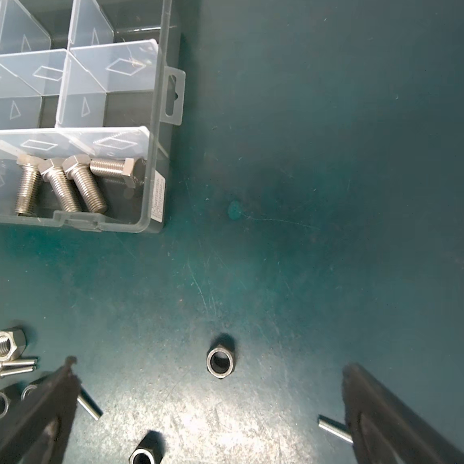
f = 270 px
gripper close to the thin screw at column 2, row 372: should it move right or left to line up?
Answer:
left
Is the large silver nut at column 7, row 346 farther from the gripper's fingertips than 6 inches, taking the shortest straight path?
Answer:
yes
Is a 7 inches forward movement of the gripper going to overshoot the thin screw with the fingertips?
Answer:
yes
